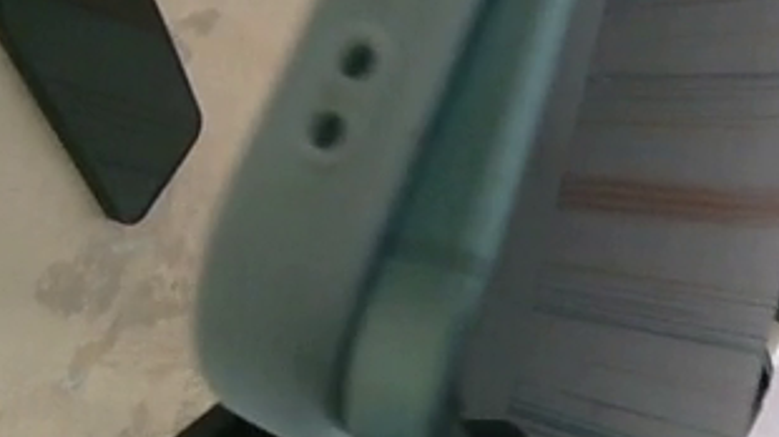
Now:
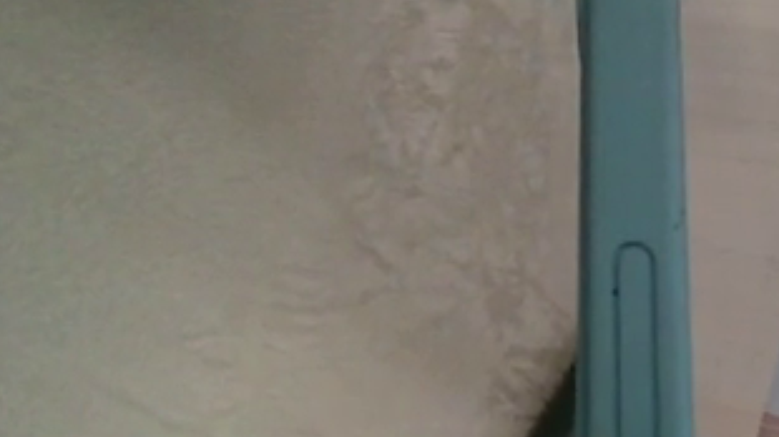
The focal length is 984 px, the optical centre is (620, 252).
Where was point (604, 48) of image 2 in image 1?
moved
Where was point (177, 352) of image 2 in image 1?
out of view
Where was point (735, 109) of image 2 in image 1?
out of view
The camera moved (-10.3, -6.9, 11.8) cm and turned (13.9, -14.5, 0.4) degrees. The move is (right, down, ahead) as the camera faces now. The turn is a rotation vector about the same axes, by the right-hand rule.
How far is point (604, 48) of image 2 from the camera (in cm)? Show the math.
In image 1: it moved, so can't triangulate
Depth: about 7.5 cm
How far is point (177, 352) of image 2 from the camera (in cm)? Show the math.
In image 1: out of view, so can't triangulate
Depth: about 17.1 cm
